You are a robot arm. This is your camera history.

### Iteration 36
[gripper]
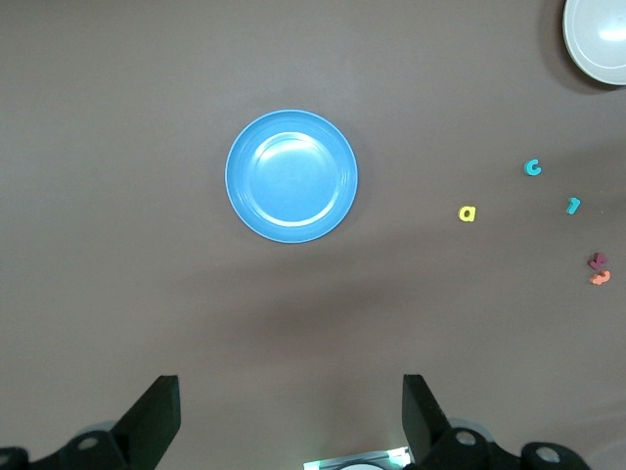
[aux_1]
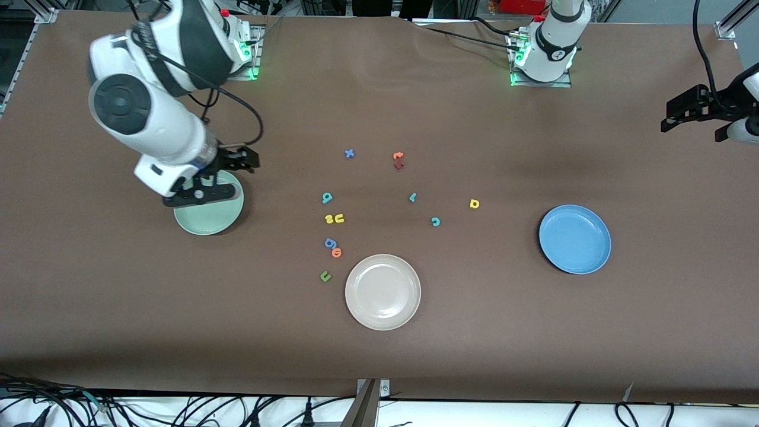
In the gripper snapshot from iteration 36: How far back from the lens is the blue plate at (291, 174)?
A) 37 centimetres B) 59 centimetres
B

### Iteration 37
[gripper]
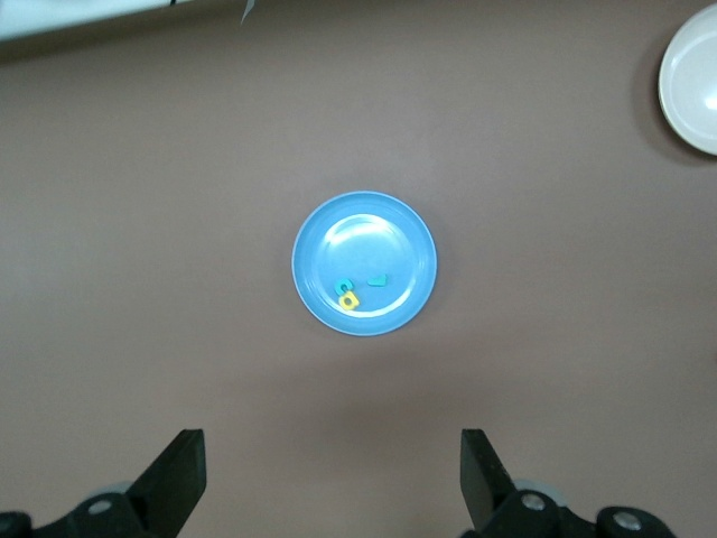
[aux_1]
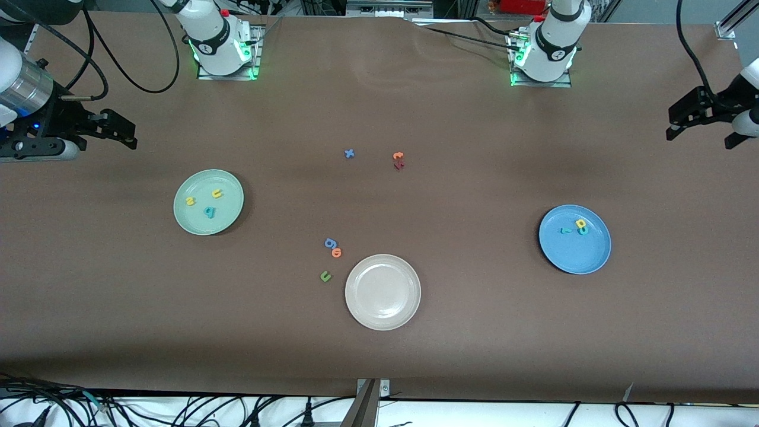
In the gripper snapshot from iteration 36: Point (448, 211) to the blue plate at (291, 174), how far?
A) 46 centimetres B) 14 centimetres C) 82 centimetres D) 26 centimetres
D
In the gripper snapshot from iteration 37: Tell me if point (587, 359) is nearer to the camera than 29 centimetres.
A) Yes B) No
B

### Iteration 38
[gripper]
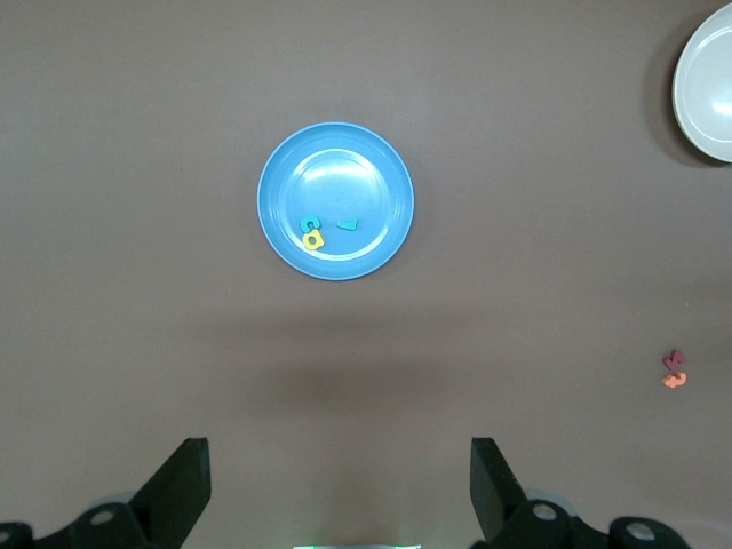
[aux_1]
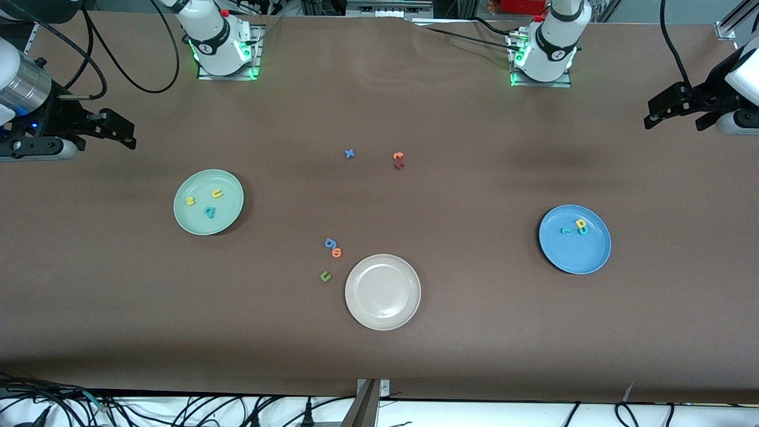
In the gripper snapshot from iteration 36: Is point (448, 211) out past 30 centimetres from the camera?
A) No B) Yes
B
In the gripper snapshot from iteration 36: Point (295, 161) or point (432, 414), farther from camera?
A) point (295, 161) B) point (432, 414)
A
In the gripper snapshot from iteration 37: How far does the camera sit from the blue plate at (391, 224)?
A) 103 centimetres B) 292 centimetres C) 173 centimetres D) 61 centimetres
D
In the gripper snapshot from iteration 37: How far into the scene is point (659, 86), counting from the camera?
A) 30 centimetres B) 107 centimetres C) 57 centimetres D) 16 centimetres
C
